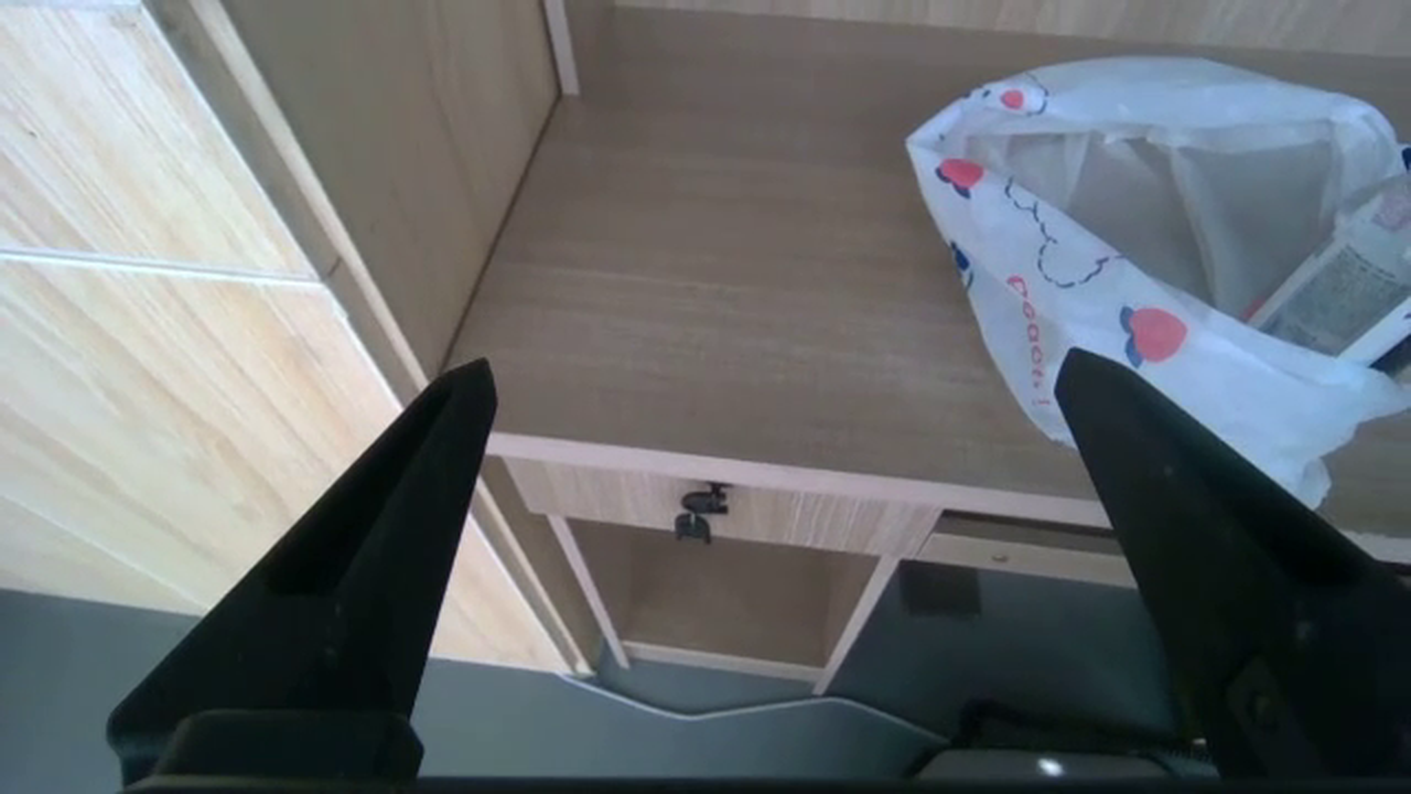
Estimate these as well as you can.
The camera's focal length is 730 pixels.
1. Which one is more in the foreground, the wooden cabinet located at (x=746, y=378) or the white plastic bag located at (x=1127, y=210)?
The wooden cabinet
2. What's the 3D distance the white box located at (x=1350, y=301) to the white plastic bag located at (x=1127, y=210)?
22.5cm
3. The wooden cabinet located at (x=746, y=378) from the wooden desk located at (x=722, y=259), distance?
10.3cm
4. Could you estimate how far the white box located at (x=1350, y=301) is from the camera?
31.6cm
